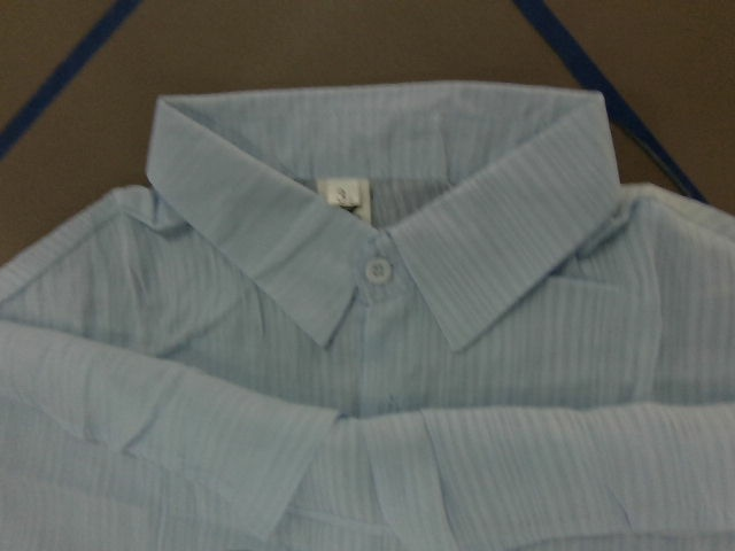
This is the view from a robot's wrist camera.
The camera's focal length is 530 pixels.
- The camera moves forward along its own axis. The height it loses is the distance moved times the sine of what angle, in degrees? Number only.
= 79
